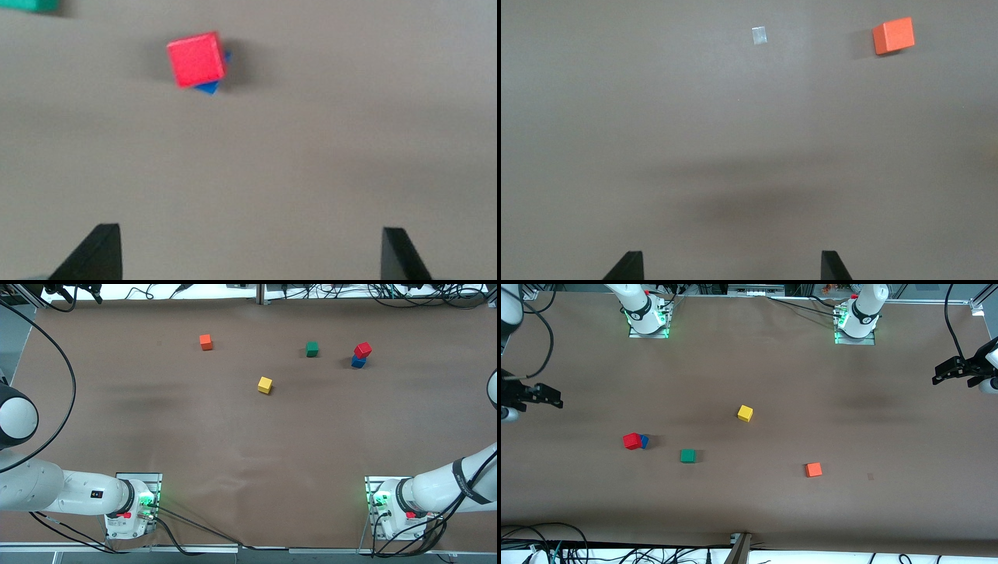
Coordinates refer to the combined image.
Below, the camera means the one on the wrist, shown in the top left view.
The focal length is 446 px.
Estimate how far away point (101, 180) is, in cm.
58.9
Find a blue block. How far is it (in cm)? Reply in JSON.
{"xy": [209, 86], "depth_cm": 51.9}
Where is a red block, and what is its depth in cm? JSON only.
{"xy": [195, 61], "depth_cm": 47.8}
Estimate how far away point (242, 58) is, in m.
0.57
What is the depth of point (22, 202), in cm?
59.2
